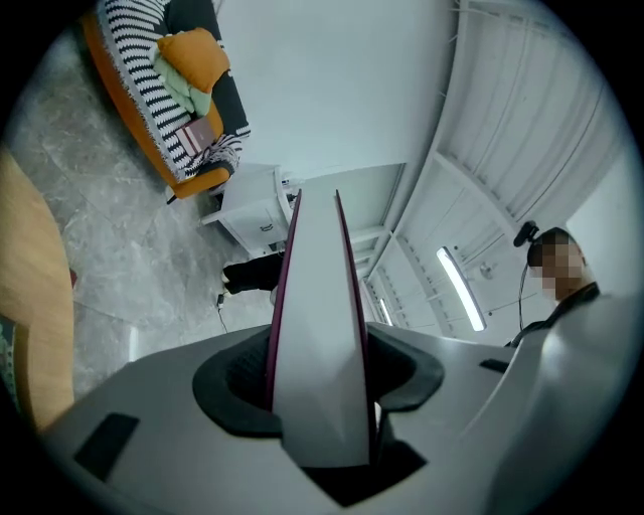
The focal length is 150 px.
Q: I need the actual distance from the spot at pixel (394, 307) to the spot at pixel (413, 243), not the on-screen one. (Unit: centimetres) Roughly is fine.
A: Just about 205cm.
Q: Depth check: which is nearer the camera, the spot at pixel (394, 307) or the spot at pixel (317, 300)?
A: That's the spot at pixel (317, 300).
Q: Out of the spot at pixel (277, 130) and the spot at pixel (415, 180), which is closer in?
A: I'd say the spot at pixel (277, 130).
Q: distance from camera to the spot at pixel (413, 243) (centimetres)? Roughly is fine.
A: I'd estimate 279cm.
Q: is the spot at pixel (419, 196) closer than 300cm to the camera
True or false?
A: true
